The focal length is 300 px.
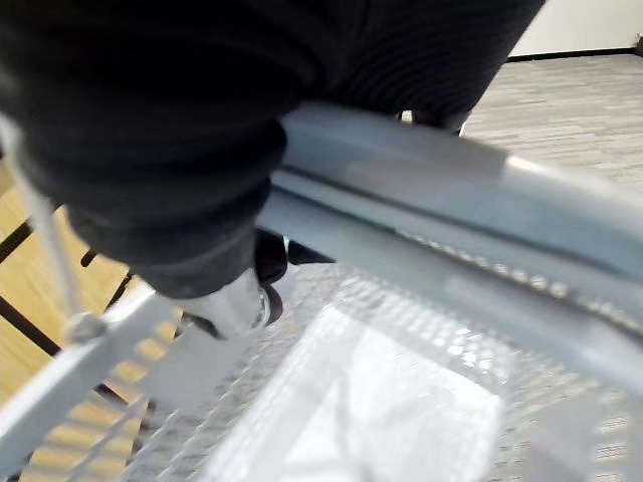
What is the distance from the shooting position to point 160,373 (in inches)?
6.02

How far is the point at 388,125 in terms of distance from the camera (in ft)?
0.199

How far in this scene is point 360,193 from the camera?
2.56 inches

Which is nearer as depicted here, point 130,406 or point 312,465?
point 130,406

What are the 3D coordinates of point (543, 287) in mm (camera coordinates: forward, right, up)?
(67, 51, -8)

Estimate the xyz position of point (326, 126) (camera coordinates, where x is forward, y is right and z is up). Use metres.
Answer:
(0.062, 0.003, 0.026)

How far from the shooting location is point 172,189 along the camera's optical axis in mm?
50

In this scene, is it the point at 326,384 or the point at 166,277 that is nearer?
the point at 166,277

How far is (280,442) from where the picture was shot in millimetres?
269

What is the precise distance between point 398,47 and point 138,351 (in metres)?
0.145

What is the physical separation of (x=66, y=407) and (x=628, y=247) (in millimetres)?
165

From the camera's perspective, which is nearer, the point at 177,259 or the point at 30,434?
the point at 177,259

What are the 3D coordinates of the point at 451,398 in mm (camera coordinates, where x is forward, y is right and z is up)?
(295, 134, -141)

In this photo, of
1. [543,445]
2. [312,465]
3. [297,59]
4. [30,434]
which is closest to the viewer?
[297,59]

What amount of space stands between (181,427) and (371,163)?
0.199 meters

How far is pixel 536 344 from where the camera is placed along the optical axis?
66 millimetres

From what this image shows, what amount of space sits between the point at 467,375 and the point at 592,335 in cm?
28.4

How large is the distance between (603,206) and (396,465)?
290mm

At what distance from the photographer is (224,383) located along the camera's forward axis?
0.708ft

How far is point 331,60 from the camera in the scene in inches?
2.02

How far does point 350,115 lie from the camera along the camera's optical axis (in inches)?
2.46

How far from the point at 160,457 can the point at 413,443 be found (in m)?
0.211

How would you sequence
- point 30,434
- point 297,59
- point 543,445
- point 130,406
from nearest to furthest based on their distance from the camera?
point 297,59, point 30,434, point 130,406, point 543,445
